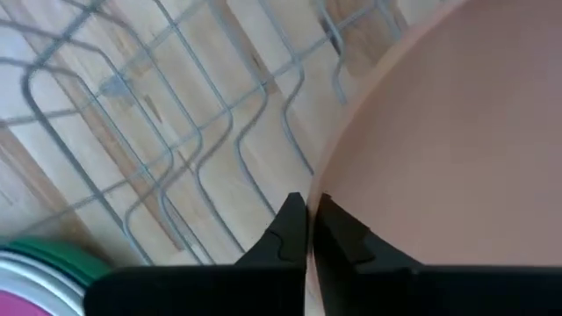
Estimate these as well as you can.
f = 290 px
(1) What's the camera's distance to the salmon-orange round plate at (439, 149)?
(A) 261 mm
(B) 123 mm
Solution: B
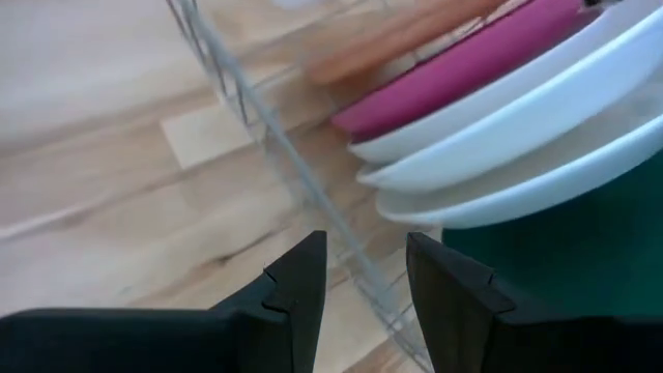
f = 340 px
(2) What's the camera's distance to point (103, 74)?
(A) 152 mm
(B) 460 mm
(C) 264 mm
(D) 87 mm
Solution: C
